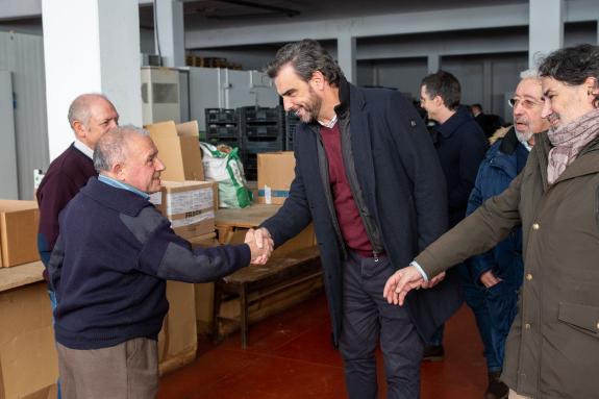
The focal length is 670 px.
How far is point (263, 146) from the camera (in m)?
6.178
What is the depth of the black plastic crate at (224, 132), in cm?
656.2
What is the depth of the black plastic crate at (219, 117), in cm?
655.9
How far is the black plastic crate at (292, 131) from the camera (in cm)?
603.5
